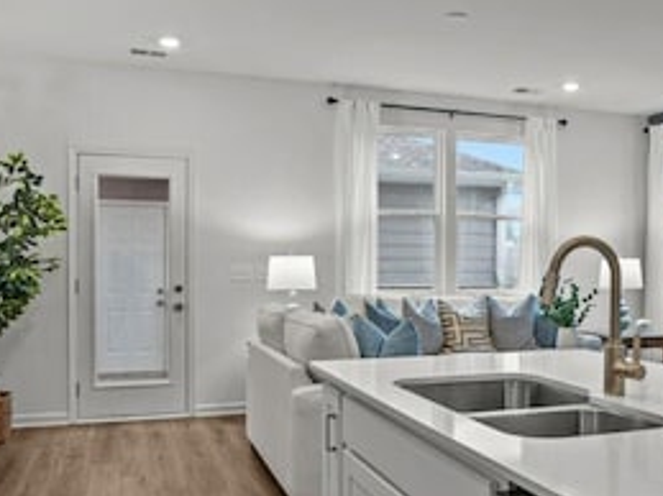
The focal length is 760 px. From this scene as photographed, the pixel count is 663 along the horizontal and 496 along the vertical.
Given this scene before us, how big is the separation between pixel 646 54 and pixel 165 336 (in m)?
4.06

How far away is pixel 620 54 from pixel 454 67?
120cm

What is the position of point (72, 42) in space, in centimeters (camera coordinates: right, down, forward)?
(-167, -135, 524)

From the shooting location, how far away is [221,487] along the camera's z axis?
4.07m

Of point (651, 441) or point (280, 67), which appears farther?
point (280, 67)

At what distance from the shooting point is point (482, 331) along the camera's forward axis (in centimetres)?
577

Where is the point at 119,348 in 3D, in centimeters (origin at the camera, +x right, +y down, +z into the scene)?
(-155, 76, 581)

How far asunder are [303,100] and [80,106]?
1667 mm

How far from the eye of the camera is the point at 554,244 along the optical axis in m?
6.78

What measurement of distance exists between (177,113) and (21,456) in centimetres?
267

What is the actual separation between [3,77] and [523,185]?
4.25m

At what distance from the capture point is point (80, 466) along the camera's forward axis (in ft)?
15.0

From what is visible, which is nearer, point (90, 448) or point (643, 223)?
point (90, 448)

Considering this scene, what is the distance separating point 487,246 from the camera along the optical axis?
6.82m

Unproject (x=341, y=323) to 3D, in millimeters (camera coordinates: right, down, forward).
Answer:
(63, 366, 3656)

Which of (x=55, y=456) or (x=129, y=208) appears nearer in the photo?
(x=55, y=456)

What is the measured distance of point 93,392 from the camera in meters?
5.75

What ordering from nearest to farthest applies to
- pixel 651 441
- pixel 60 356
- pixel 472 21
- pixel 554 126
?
pixel 651 441 → pixel 472 21 → pixel 60 356 → pixel 554 126

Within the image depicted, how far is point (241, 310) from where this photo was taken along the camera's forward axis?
6076mm

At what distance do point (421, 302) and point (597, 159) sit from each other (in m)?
2.60

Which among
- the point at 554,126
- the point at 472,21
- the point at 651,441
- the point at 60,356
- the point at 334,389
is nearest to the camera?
the point at 651,441

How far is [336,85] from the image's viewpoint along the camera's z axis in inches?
248

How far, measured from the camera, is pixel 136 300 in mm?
5857
